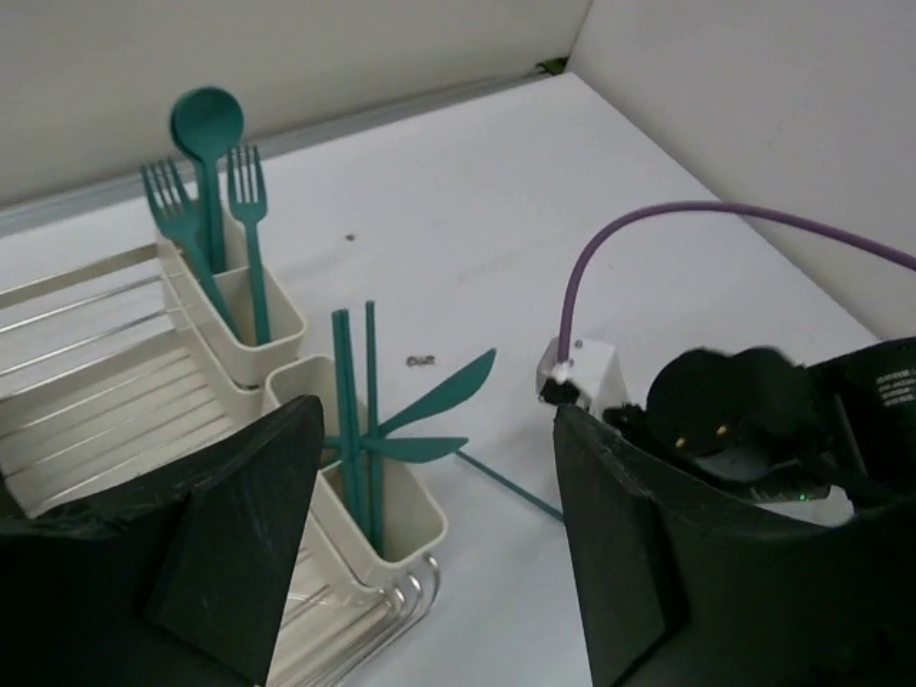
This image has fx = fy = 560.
> Check whether the spoon @ (208, 120) sits less than 0.7 m away from the jaw tips.
yep
> L/R offset to the slim teal-green utensil handle @ (255, 268) from the tips?
0.124 m left
> After a 0.3 m push forward along its pointing axis, is the end effector still shy of the teal utensil @ (246, 193)?
nope
> Report the distance the slim teal-green utensil handle @ (255, 268) lies ahead of the fingertips along the gripper's heading.
0.181 m
> Could you tell me how far to the left or right the teal utensil @ (246, 193) is from the fingers?
0.126 m left
